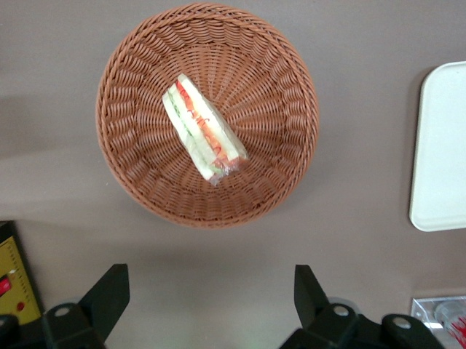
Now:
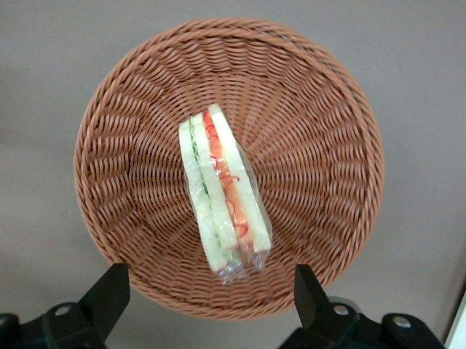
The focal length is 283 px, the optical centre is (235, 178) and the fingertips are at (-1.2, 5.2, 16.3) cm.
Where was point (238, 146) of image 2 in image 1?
[204, 98]
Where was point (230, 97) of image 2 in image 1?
[191, 65]
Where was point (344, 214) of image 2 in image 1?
[298, 126]
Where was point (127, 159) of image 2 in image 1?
[134, 133]
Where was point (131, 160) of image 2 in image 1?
[137, 133]
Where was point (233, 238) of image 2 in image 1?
[213, 156]
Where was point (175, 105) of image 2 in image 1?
[155, 84]
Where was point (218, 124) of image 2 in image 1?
[187, 87]
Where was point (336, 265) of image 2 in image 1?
[301, 165]
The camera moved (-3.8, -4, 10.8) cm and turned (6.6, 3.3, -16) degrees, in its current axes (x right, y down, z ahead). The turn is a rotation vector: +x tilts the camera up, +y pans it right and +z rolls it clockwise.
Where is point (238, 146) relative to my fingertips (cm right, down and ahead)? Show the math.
Match in image 1: (204, 98)
Lens distortion: small
Corrected for the turn = (204, 98) rotated by (-6.6, -3.3, 16) degrees = (207, 124)
Disparity in x = 207 - 238 = -31 px
Pixels from centre = 207 - 235 = -28 px
Depth = (focal length · move right - pixels from centre · move ahead) / disparity = (283 · (-3.8) - (-28) · 10.8) / (-31) = (-1075.4 - (-302.4)) / (-31) = -773 / (-31) = 24.9 cm
Right of the camera = (x - centre x) · depth / focal length = (238 - 235) · 24.9 / 283 = 0.3 cm
Down from the camera = (y - centre y) · depth / focal length = (146 - 178) · 24.9 / 283 = -2.8 cm
Offset = (right, down, depth) - fingertips = (0.3, -2.8, 24.9) - (-1.2, 5.2, 16.3) = (1.5, -8.0, 8.6) cm
Between the fingers? no
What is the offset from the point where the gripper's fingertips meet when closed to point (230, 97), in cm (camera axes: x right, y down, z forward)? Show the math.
Match in image 1: (191, 65)
Lens distortion: small
Corrected for the turn = (191, 65) rotated by (-6.6, -3.3, 16) degrees = (204, 91)
Disparity in x = 204 - 230 = -26 px
Pixels from centre = 204 - 235 = -31 px
Depth = (focal length · move right - pixels from centre · move ahead) / disparity = (283 · (-3.8) - (-31) · 10.8) / (-26) = (-1075.4 - (-334.8)) / (-26) = -740.6 / (-26) = 28.5 cm
Right of the camera = (x - centre x) · depth / focal length = (230 - 235) · 28.5 / 283 = -0.5 cm
Down from the camera = (y - centre y) · depth / focal length = (97 - 178) · 28.5 / 283 = -8.2 cm
Offset = (right, down, depth) - fingertips = (-0.5, -8.2, 28.5) - (-1.2, 5.2, 16.3) = (0.7, -13.4, 12.2) cm
Between the fingers? no
